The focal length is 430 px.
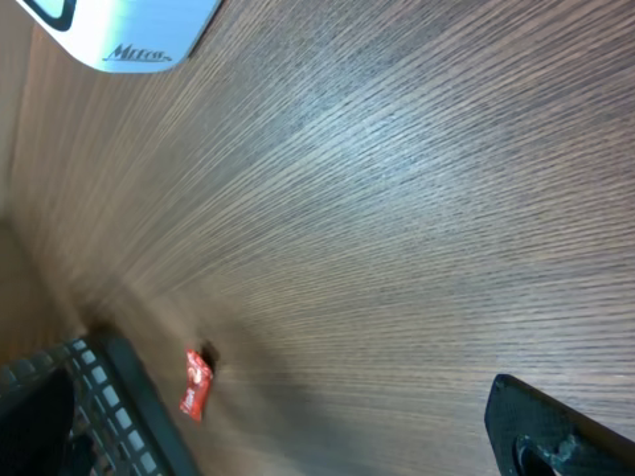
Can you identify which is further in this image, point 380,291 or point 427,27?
point 380,291

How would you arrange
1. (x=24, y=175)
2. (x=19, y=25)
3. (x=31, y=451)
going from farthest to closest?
(x=24, y=175) → (x=19, y=25) → (x=31, y=451)

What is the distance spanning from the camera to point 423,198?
0.188 meters

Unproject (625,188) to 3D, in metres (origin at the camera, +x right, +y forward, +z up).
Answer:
(0.096, 0.142, 0.016)

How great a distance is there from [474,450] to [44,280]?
848mm

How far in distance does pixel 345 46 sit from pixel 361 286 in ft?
0.391

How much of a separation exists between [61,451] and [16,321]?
910 millimetres

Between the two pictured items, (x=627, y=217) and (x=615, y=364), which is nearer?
(x=627, y=217)

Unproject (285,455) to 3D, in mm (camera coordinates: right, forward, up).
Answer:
(-30, 386, -197)

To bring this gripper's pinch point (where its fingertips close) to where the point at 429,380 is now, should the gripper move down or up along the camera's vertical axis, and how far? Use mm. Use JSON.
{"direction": "down", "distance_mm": 40}

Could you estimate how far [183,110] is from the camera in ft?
0.901

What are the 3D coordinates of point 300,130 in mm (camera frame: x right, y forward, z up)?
(-9, 217, 54)

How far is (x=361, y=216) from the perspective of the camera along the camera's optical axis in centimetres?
21.5

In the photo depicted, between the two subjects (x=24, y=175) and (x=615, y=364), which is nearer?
(x=615, y=364)

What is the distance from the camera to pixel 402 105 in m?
0.177

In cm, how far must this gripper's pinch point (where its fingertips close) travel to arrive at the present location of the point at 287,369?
23.6

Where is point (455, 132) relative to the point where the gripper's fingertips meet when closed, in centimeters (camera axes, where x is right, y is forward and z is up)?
(6.1, 7.4, 7.5)

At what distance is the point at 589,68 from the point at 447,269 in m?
0.092

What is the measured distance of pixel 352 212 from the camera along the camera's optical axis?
21.8 centimetres

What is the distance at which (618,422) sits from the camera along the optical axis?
0.174 m

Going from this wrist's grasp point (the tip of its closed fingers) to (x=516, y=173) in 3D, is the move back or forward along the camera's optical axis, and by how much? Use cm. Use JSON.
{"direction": "forward", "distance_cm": 6.6}

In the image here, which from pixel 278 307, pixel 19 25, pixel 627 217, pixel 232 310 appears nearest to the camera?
pixel 627 217

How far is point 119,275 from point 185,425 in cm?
22.1

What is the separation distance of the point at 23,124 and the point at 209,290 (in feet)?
1.203

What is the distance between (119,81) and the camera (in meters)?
0.312

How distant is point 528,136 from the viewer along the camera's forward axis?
15.3cm

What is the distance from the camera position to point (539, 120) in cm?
14.9
